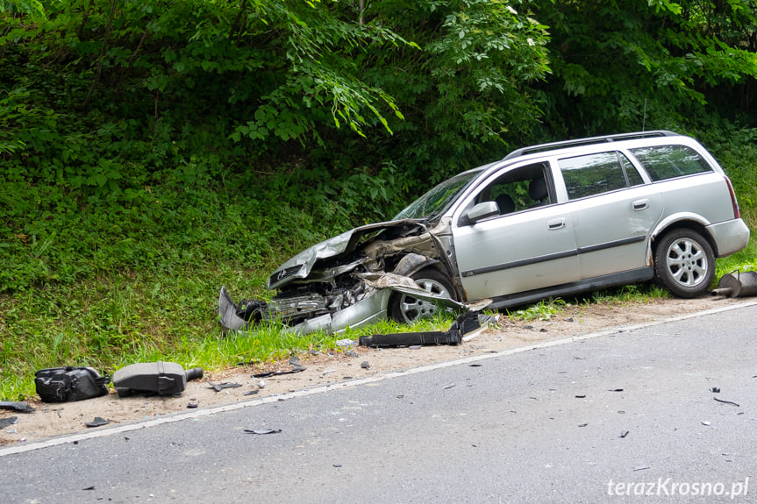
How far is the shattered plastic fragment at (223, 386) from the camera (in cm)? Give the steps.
Opposite edges: (209, 385), (241, 386)
Actual size: about 24.7 cm
Size in pixels = sqrt((241 - 209)^2 + (386 - 385)^2) = 32 px
Focal length: about 660 px
Depth = focal length * actual size / size in pixels = 660 * 24.7 / 32 = 509.4 cm
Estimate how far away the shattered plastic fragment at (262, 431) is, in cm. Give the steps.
Opposite edges: (244, 431), (281, 431)
Actual size: about 23.0 cm
Size in pixels = 281 - 244 = 37 px
Depth = focal length * actual size / size in pixels = 660 * 23.0 / 37 = 410.3 cm
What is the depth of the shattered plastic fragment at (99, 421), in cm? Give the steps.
Opposite edges: (85, 426), (109, 420)
Actual size: about 16.3 cm
Size in pixels = sqrt((109 - 85)^2 + (426 - 420)^2) = 25 px
Depth = focal length * actual size / size in pixels = 660 * 16.3 / 25 = 430.3 cm
